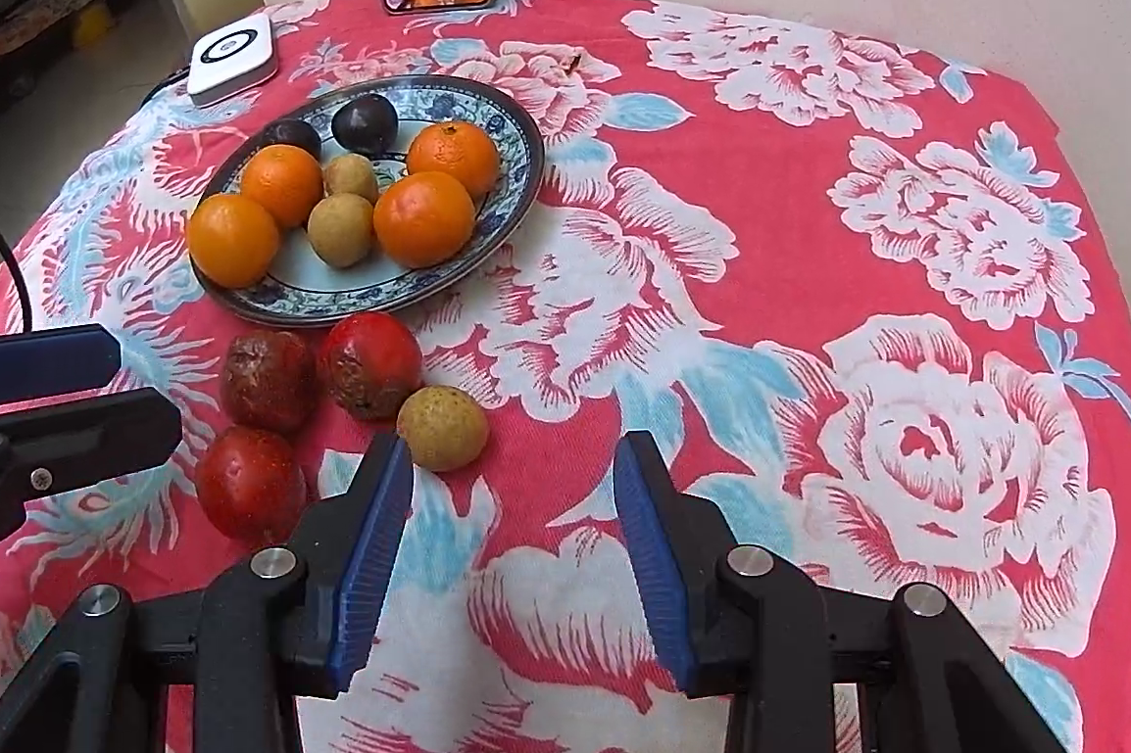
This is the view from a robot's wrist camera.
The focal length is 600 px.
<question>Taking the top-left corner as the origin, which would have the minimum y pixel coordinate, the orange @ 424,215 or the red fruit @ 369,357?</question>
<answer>the orange</answer>
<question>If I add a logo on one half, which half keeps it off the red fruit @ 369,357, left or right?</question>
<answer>right</answer>
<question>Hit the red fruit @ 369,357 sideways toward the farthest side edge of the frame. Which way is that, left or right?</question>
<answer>right</answer>
